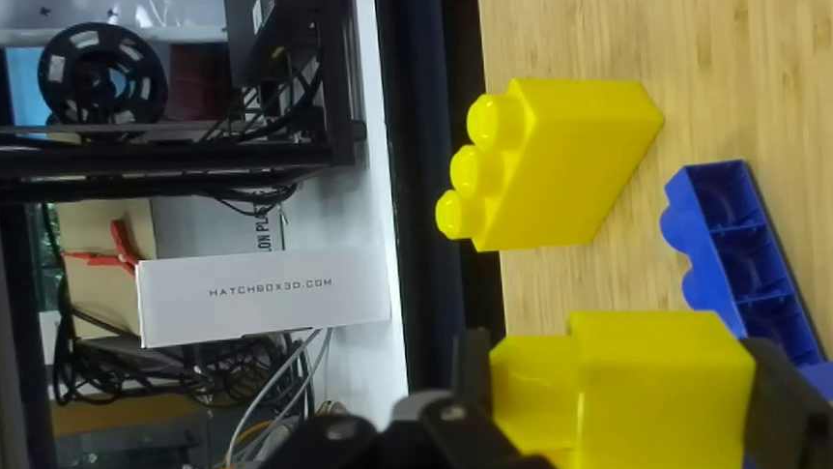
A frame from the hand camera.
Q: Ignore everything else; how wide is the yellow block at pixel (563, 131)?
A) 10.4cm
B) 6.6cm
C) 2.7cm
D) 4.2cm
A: A
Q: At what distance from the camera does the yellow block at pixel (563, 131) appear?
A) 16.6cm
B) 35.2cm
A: B
